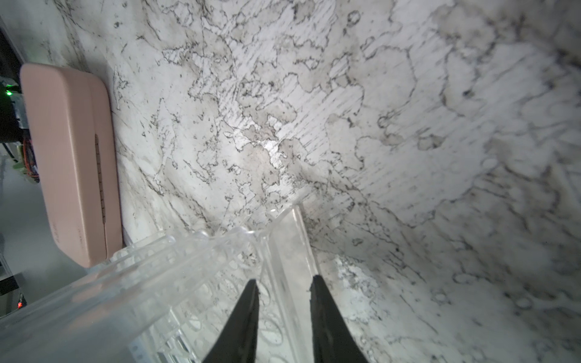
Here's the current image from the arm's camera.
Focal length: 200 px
Prompt: Tell me the distance from the viewpoint to point (385, 312). (in millimeters)
Response: 104 mm.

Prompt: how far away is point (385, 312) from point (451, 44)
(in millimeters)
Response: 115 mm.

Prompt: which one is more distant point (192, 174) or point (365, 219)
Response: Point (192, 174).

Prompt: Straight-line distance, point (192, 174) to point (192, 38), in millimeters?
Response: 81 mm.

Prompt: How far is point (451, 44) from where the picture was taken, in millimeters?
Response: 74 mm.

